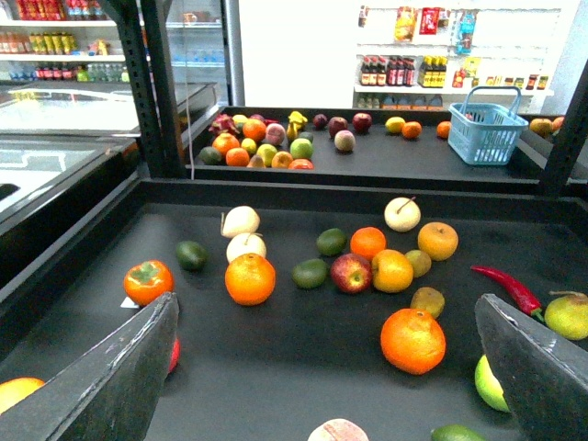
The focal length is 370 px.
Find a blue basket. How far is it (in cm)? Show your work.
Location: (484, 140)
Edge pixels: (451, 125), (527, 125)
Apparent size = 527 - 451 = 76 px
Real size ≈ 29.4 cm
Distance from the camera = focal length × real size / apparent size = 370 × 29.4 / 76 = 143.1 cm
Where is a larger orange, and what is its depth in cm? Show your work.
Location: (254, 129)
Edge pixels: (243, 124), (264, 134)
Apparent size = √((264 - 243)² + (134 - 124)²) = 23 px
Real size ≈ 10.5 cm
Distance from the camera = focal length × real size / apparent size = 370 × 10.5 / 23 = 168.9 cm
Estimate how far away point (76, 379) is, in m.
0.069
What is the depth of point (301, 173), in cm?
115.0
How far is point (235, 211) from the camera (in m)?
0.910
